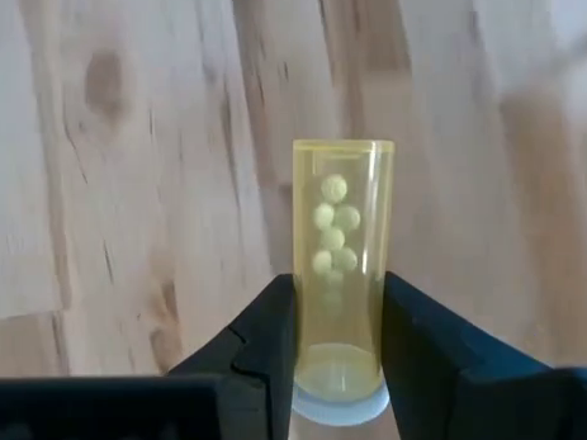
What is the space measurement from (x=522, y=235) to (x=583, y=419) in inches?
7.64

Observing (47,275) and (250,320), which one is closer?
(250,320)

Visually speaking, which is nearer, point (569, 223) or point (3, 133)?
point (3, 133)

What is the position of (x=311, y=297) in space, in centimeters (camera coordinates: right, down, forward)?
(0.4, 1.8, 9.6)

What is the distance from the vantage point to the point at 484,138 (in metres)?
0.211

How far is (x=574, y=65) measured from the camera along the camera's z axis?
22.3cm

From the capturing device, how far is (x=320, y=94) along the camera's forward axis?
204 millimetres

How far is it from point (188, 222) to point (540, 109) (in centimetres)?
19.2

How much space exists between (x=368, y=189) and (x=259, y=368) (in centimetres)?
5.2

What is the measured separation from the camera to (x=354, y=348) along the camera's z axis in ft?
0.309

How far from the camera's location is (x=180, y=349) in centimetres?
18.2

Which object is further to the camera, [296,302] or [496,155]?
[496,155]

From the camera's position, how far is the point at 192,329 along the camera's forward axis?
7.23 inches

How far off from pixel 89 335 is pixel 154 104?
0.355 feet

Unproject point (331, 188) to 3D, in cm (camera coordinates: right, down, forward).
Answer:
(0.9, -0.8, 9.8)

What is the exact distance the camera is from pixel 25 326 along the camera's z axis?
176mm

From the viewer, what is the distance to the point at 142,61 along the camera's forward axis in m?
0.197
